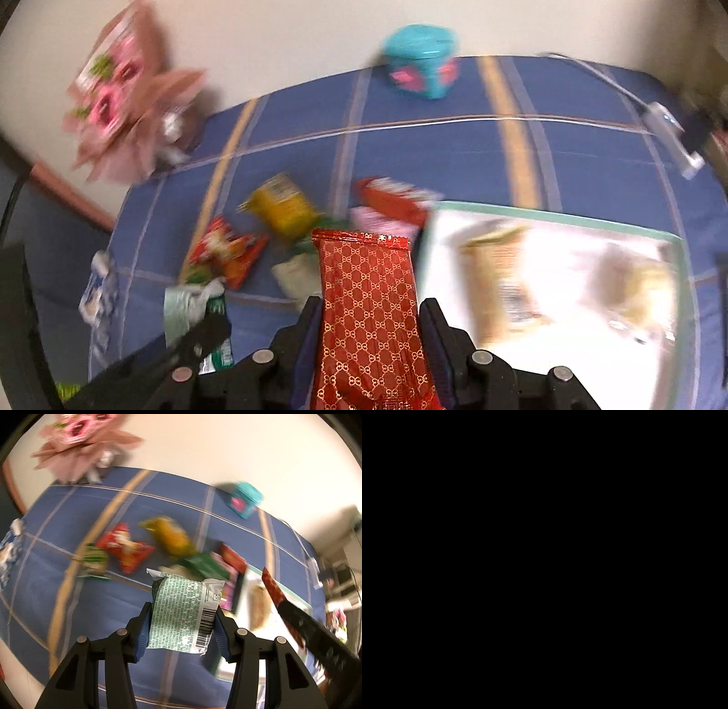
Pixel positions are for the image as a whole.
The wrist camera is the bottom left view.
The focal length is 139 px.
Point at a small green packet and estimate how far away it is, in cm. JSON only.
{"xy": [95, 559], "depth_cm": 21.9}
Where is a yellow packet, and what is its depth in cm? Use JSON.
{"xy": [173, 535], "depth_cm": 24.7}
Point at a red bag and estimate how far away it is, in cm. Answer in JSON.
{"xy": [126, 548], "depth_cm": 22.0}
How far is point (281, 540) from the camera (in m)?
0.376
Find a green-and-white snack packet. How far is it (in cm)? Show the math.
Pixel: (183, 611)
Opposite edges: (152, 608), (215, 615)
Span in pixels = sqrt((215 - 152)**2 + (615 - 608)**2) = 63 px
Physical span ~ 4.7 cm
Distance = focal length * physical span / span in pixels = 139 * 4.7 / 63 = 10.4 cm
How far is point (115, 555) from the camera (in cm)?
24.8
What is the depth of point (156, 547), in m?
0.273
